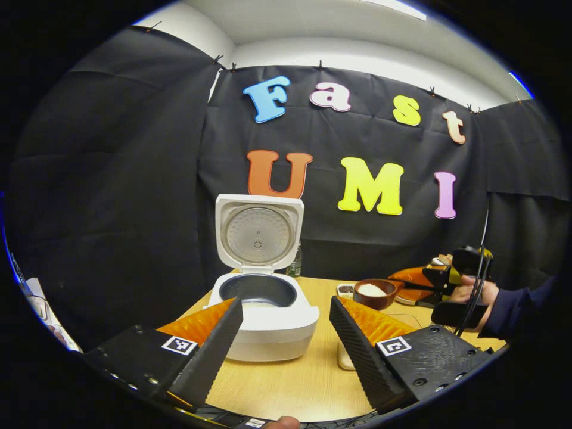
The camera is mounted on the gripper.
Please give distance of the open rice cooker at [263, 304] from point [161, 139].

Roughly 33.3 in in a straight line.

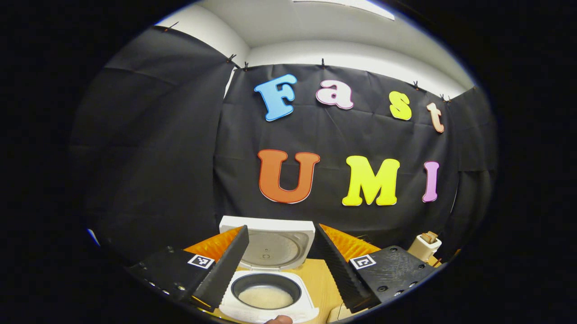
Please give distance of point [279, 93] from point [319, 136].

Roughly 14.2 in in a straight line.

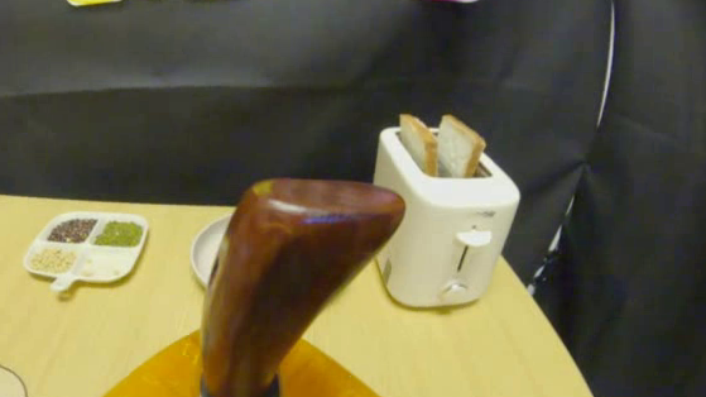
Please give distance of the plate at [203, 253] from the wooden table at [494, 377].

Roughly 15.1 in in a straight line.

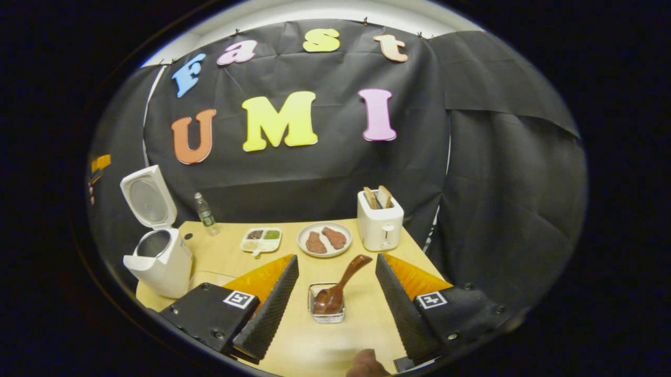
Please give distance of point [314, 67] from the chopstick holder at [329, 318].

Roughly 43.5 in in a straight line.

